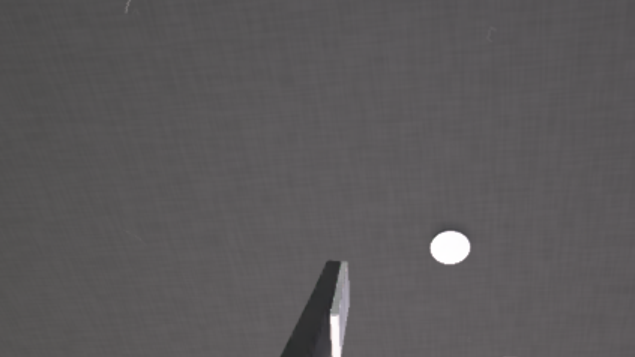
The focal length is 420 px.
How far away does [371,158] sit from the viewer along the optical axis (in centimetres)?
21.2

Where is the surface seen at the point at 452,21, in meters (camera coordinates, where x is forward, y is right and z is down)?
(0.174, 0.061, -0.070)

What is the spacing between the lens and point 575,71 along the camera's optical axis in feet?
0.564

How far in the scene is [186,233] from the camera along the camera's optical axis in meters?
0.256

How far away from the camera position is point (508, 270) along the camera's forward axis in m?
0.227

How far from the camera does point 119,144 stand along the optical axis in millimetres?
237

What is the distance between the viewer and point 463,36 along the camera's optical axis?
17.6 cm

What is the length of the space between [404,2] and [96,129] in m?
0.170

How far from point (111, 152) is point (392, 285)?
0.560 ft

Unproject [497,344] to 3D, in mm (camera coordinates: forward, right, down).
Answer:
(252, 112, 102)

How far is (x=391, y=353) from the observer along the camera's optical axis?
27.1 centimetres

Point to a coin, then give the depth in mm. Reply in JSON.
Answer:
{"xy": [449, 246], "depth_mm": 225}

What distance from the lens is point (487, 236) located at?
0.721 feet
